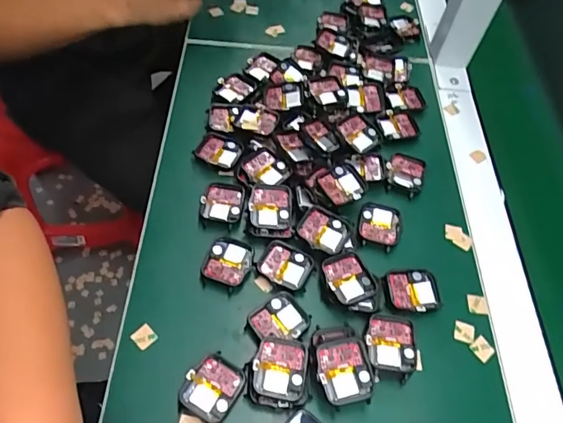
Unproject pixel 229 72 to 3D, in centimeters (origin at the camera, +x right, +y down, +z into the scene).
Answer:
(-5.9, -15.6, 52.7)

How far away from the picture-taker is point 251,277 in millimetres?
399

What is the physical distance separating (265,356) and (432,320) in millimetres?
143

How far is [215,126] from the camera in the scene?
1.584ft

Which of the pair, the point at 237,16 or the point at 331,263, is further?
the point at 237,16

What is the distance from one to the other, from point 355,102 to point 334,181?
4.99 inches

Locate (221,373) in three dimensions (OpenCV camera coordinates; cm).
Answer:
(-4.5, 11.9, 34.5)

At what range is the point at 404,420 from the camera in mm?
344

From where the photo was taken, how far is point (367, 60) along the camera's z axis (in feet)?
1.78

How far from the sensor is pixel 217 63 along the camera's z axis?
53.4cm

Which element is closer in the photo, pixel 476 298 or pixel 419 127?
pixel 476 298

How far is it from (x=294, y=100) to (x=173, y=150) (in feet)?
0.45

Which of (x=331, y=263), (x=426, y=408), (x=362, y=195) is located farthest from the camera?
(x=362, y=195)

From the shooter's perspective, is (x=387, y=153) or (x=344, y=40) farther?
(x=344, y=40)

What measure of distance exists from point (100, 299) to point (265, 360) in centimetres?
88.9

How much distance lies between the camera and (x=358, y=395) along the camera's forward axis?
0.33m

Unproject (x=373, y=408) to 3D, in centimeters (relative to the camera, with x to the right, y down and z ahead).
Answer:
(6.7, 14.3, 34.5)

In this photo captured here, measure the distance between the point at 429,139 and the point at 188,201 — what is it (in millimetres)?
259

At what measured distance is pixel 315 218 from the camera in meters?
0.42

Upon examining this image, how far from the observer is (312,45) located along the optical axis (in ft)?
1.82

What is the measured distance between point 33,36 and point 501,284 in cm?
63.2

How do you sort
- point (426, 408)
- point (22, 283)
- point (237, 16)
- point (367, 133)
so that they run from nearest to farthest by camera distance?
point (22, 283) < point (426, 408) < point (367, 133) < point (237, 16)

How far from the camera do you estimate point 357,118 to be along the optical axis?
480 millimetres
